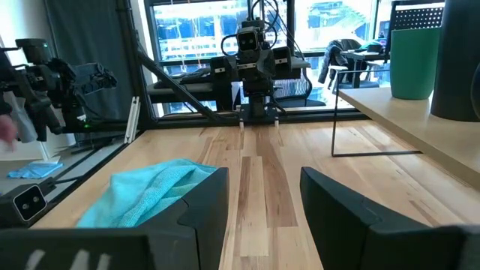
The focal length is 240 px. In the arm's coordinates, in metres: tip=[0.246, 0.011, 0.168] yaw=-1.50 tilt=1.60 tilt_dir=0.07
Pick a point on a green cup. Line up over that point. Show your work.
Green cup: pixel (414, 52)
Going straight down, the gripper lands: below the picture
Error right in the picture ≈ 0.237 m
Error up in the picture ≈ 0.273 m
Picture right, in the arm's axes = (cos(yaw), sin(yaw)) = (cos(-1.50), sin(-1.50)) = (0.071, -0.997)
Picture up, in the arm's axes = (-sin(yaw), cos(yaw)) = (0.997, 0.071)
Move = error right × picture right + error up × picture up = 0.237 × (0.071, -0.997) + 0.273 × (0.997, 0.071) = (0.289, -0.217) m
Goal = tip + move = (0.246, 0.011) + (0.289, -0.217) = (0.535, -0.206) m
Length of the move = √(0.289² + (-0.217)²) = 0.361 m
Lined up before the move (within 0.02 m)? 0.361 ≥ 0.02, so no
